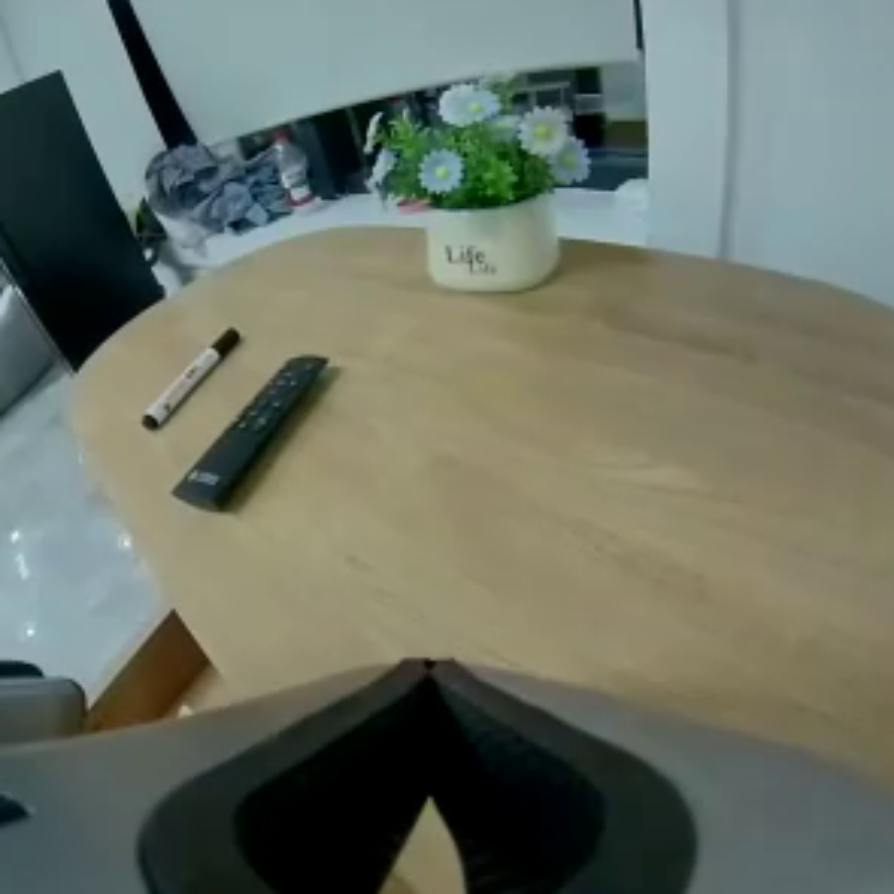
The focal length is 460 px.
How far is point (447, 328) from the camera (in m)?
0.38
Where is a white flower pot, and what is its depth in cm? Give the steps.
Location: (480, 250)
Opposite edges: (430, 256), (556, 239)
Apparent span = sqrt((556 - 430)^2 + (256 - 239)^2) = 127 px
True span: about 11.7 cm
Distance = focal length * true span / apparent span = 460 * 11.7 / 127 = 42.4 cm
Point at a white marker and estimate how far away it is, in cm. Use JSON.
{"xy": [204, 362], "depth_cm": 41.9}
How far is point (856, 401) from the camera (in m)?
0.23
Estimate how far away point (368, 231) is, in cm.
65.6
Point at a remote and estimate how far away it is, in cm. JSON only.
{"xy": [237, 450], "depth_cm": 29.1}
